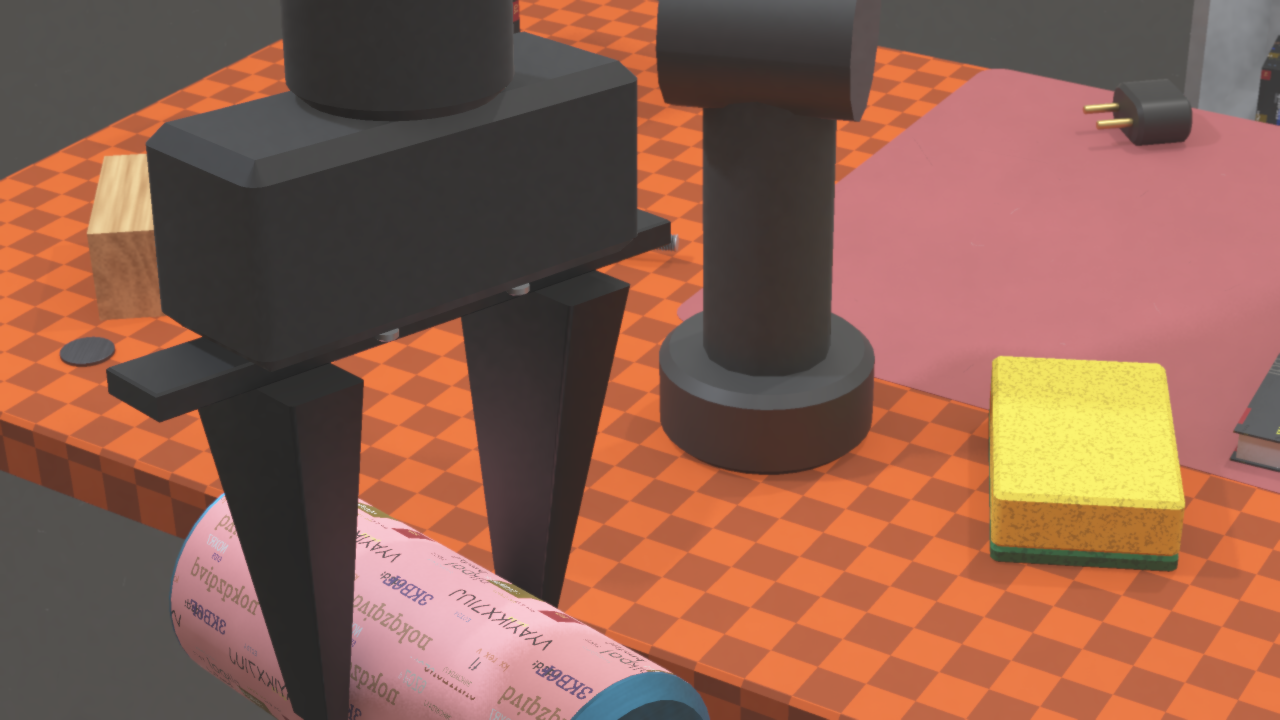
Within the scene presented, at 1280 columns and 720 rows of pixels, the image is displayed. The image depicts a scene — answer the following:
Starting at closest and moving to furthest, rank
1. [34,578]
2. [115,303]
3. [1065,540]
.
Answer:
[1065,540] → [115,303] → [34,578]

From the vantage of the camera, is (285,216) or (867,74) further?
(867,74)

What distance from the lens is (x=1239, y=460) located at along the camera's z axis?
0.859m

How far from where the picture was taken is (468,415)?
900 millimetres

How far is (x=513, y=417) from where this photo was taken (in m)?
0.500

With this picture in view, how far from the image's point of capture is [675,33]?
0.787 metres

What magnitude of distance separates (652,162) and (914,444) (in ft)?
0.923

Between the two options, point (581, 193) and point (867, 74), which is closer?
point (581, 193)

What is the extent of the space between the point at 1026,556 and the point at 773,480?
104 mm

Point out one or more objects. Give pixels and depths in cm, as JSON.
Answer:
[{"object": "sponge", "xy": [1083, 465], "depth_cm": 80.6}, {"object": "coin", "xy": [87, 351], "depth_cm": 94.5}]

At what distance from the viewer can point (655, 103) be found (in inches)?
45.98

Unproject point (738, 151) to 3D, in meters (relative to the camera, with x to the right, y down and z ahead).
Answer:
(0.035, -0.074, 0.811)

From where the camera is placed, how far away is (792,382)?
2.784 ft

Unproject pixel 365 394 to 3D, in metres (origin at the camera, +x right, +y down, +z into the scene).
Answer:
(-0.110, 0.014, 0.915)

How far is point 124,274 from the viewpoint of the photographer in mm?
964

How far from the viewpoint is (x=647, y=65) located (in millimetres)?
1212

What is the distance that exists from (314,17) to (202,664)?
17.8cm

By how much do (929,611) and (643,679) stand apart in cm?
33.9
